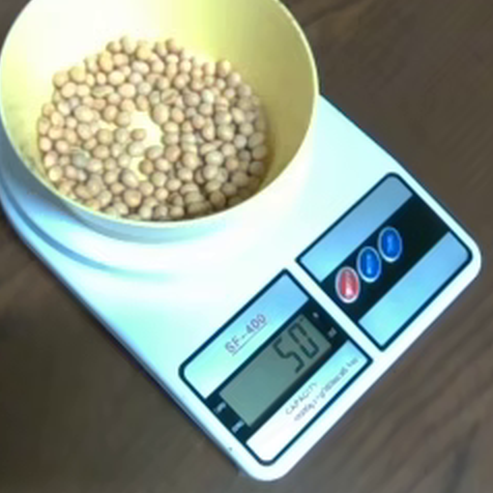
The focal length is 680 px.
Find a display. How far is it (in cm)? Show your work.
Position in the image: (291, 355)
Edges: (236, 411), (316, 330)
Size in pixels = √((316 - 236)² + (411 - 330)²) = 114 px
True size ≈ 5.0 cm
Distance = focal length · true size / size in pixels = 680 · 5.0 / 114 = 29.8 cm
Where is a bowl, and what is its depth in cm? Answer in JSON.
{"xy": [193, 3], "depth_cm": 28.9}
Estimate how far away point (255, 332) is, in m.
0.286
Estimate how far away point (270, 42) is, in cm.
27.7
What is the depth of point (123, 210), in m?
0.278
